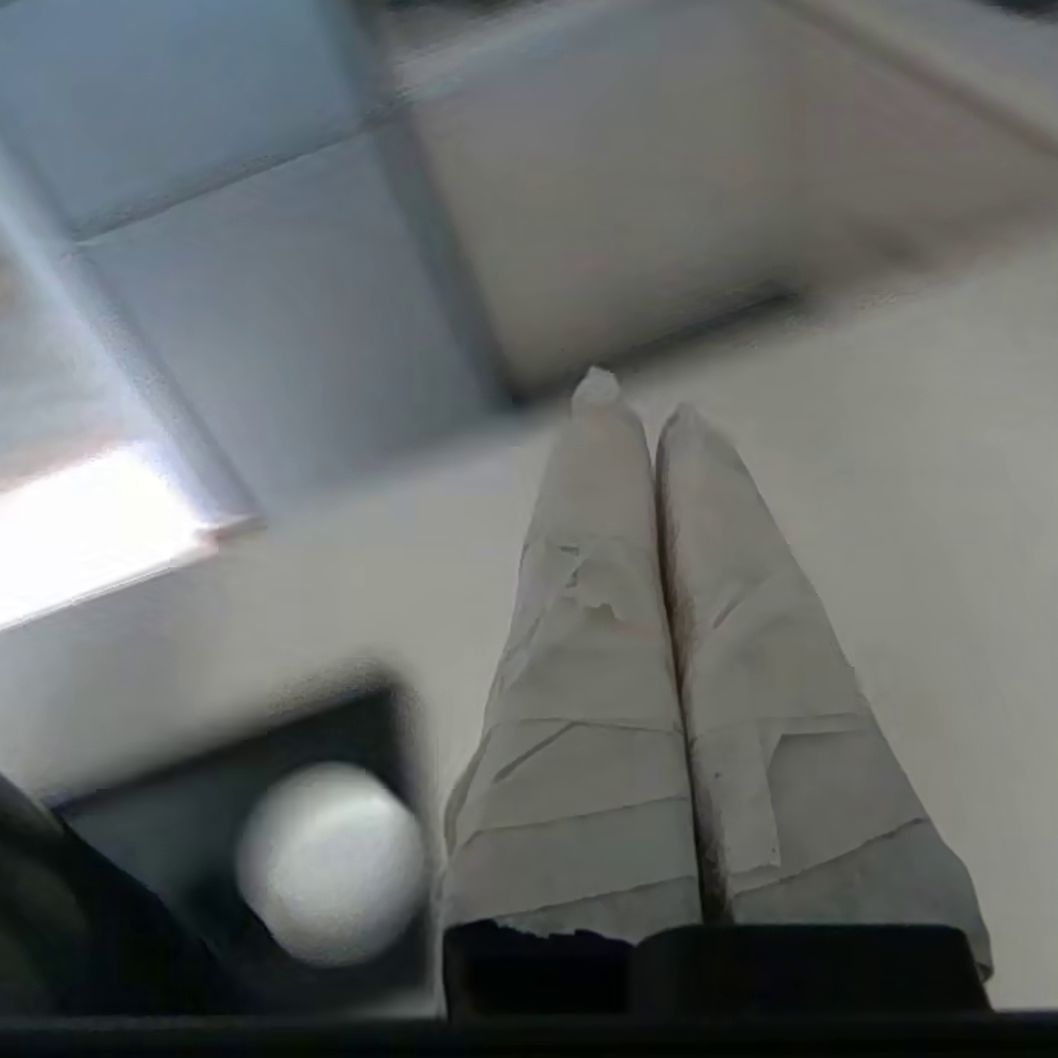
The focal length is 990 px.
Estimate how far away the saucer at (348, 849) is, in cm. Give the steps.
Actual span ≈ 9.8 cm
Endpoints: (270, 928), (398, 799)
Span in the image = √((398 − 270)² + (928 − 799)²) = 182 px
Depth = focal length × actual span / span in the image = 990 × 9.8 / 182 = 53.3 cm
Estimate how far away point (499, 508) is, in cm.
77.2
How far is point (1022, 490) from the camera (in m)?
0.655
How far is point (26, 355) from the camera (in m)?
3.184
